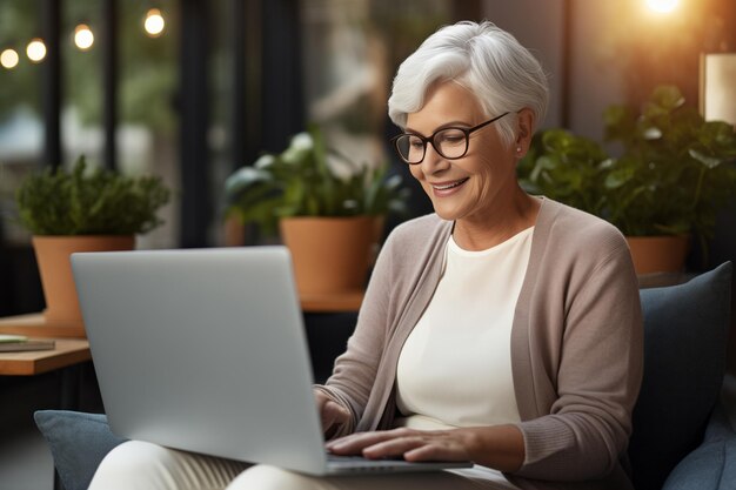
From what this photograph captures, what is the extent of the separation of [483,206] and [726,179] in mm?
1016

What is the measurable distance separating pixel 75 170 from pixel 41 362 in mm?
720

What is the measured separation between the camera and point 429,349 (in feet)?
6.57

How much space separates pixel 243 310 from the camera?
1495 mm

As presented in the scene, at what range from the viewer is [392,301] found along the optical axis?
2.13 m

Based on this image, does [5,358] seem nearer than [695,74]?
Yes

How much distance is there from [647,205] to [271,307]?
1555mm

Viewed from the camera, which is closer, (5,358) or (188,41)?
(5,358)

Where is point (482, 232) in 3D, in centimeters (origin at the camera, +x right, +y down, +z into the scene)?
(21, -2, 206)

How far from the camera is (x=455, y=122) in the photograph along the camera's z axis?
6.42 feet

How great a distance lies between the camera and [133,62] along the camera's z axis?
5.19m

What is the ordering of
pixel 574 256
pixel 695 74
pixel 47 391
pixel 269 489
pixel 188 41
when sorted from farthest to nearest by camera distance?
pixel 188 41 → pixel 47 391 → pixel 695 74 → pixel 574 256 → pixel 269 489

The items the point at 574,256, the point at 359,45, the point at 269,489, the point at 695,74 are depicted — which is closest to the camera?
the point at 269,489

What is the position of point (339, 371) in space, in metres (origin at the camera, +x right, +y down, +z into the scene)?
(-0.05, 0.24, 2.13)

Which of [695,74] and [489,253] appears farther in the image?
[695,74]

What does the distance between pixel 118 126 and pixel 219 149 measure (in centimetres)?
158

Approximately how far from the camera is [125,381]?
5.77 feet

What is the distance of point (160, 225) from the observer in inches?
119

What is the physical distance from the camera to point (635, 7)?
357 centimetres

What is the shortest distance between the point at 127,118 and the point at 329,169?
1.67m

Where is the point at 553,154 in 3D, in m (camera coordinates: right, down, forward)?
(0.47, -0.23, 2.88)

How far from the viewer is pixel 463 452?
5.44 ft

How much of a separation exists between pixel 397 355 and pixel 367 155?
5.66 meters
